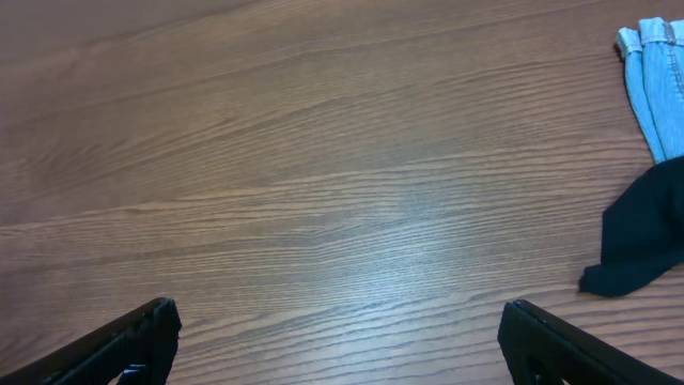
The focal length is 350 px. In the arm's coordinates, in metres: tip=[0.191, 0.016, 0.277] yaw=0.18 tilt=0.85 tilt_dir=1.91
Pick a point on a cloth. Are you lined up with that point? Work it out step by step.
Cloth: at (642, 242)
Going straight down, the gripper lands at: (389, 335)
Error right in the image ≈ 0.250 m
Error up in the image ≈ 0.085 m
Image right, in the arm's axes = (cos(yaw), sin(yaw)) = (cos(0.18), sin(0.18)) = (0.984, 0.179)
Image up, in the arm's axes = (-sin(yaw), cos(yaw)) = (-0.179, 0.984)
Move = error right × image right + error up × image up = 0.250 × (0.984, 0.179) + 0.085 × (-0.179, 0.984) = (0.231, 0.128) m
Target = tip + move = (0.191, 0.016) + (0.231, 0.128) = (0.422, 0.144) m
Distance to move = √(0.231² + 0.128²) = 0.264 m
Lined up (within 0.02 m)? 0.264 ≥ 0.02, so no
